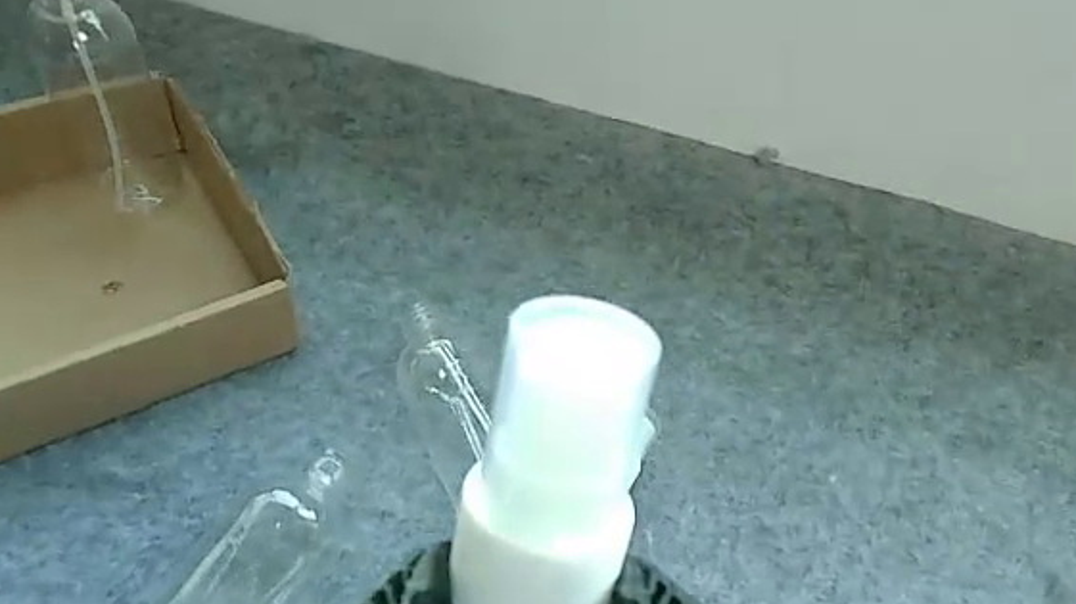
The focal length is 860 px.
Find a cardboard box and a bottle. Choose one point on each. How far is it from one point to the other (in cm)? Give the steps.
Cardboard box: pixel (83, 313), depth ≈ 36.8 cm
Bottle: pixel (83, 37), depth ≈ 33.5 cm
Difference across the image ≈ 10.5 cm
Depth difference = 36.8 - 33.5 = 3.3 cm
Total distance = sqrt(difference across the image^2 + depth difference^2) = sqrt(10.5^2 + 3.3^2) = 11.0 cm
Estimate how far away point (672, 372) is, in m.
0.39
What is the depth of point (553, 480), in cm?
10.4
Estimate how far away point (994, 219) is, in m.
0.46
